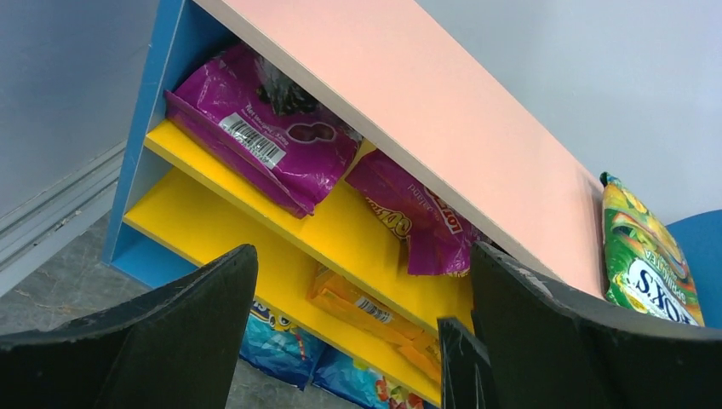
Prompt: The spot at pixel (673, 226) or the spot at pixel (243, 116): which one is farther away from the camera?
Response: The spot at pixel (673, 226)

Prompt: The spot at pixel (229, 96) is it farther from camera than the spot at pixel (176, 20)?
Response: Yes

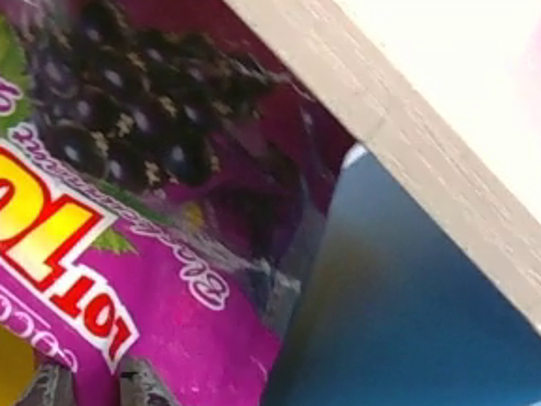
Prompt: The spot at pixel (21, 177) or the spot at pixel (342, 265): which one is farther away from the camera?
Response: The spot at pixel (342, 265)

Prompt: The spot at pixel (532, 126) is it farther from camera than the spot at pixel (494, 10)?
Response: No

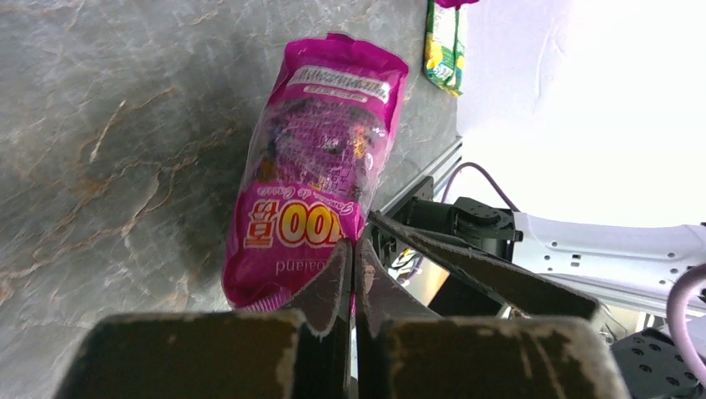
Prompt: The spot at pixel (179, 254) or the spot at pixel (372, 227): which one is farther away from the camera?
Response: The spot at pixel (372, 227)

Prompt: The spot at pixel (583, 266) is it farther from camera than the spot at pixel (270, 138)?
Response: Yes

